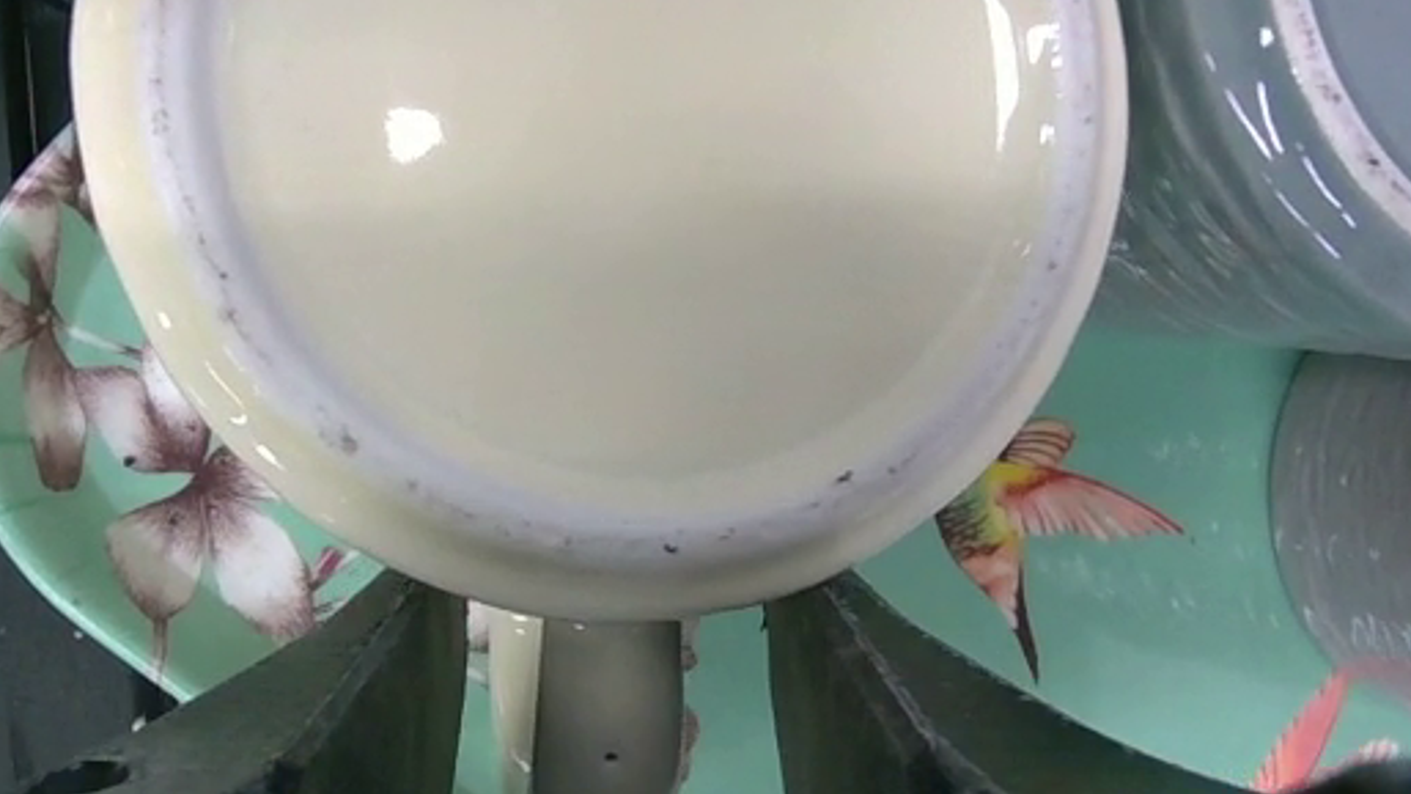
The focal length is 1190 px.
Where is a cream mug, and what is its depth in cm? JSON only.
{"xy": [597, 64], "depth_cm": 10.3}
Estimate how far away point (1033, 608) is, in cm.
21.2
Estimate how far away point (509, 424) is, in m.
0.104
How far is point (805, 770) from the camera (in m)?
0.122
